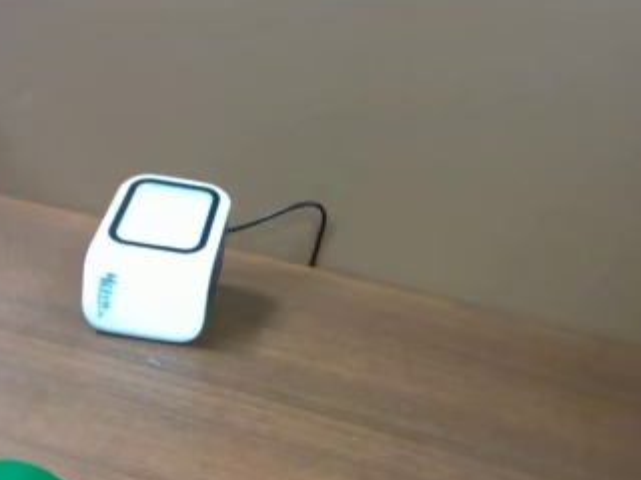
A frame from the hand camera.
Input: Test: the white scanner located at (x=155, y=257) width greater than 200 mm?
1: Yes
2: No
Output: 2
